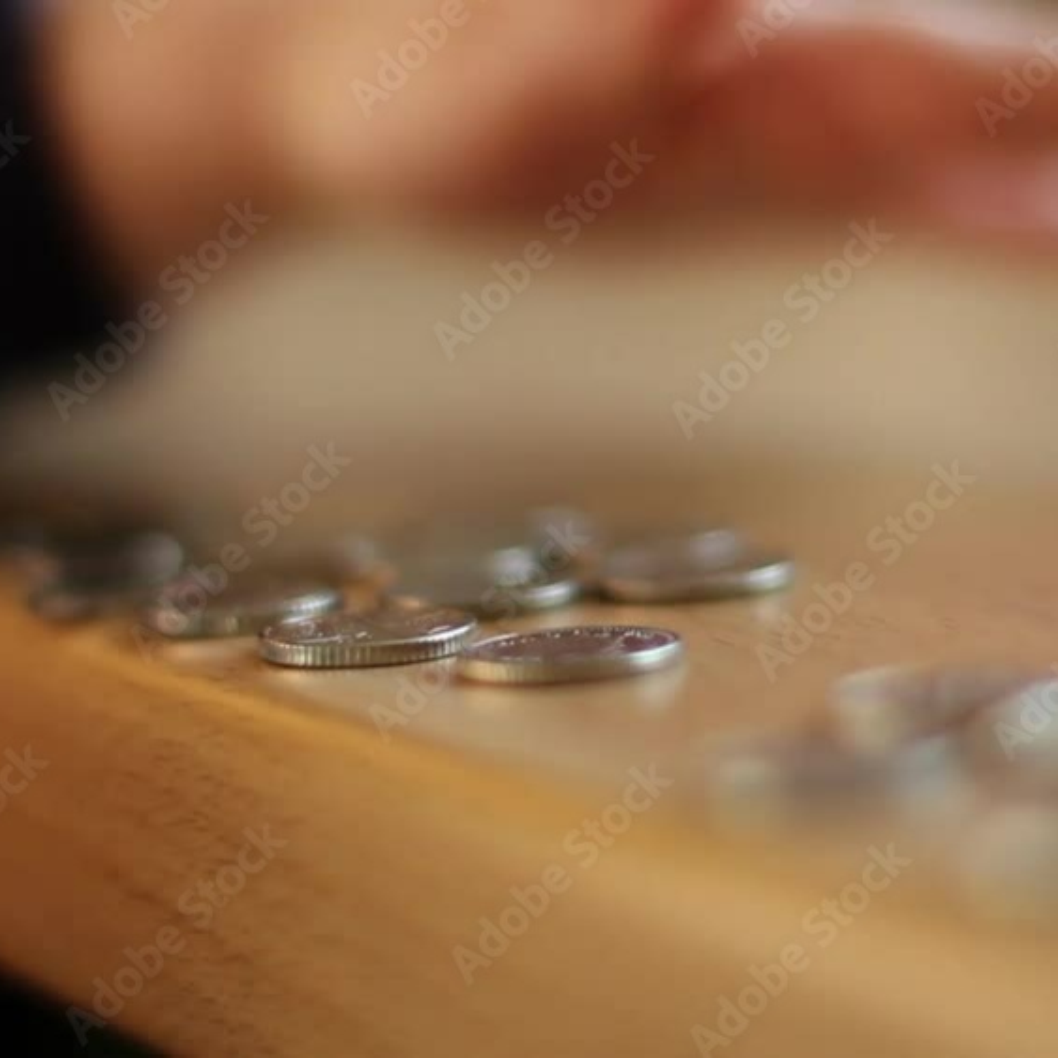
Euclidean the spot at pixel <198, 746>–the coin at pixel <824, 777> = 7.7 centimeters
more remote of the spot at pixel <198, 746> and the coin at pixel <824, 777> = The spot at pixel <198, 746>
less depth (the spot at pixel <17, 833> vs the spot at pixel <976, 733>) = The spot at pixel <976, 733>
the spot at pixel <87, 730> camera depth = 30.0 centimeters
